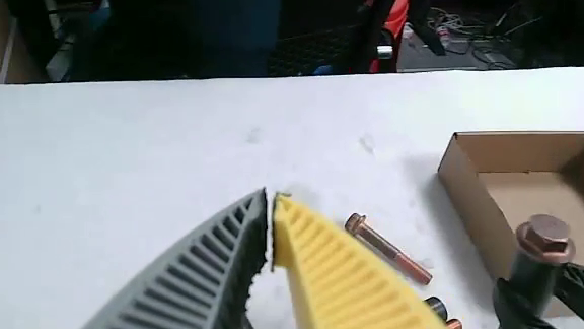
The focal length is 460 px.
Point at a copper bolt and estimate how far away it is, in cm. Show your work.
Pixel: (355, 225)
Edge pixels: (350, 218), (429, 282)
Span in the image = sqrt((429 - 350)^2 + (282 - 218)^2) = 102 px
Actual span ≈ 7.1 cm
Depth = focal length * actual span / span in the image = 460 * 7.1 / 102 = 32.0 cm
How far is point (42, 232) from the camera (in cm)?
32.9
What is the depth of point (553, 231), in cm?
16.7
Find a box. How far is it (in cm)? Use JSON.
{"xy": [501, 179], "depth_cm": 42.2}
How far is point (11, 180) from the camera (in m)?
0.362
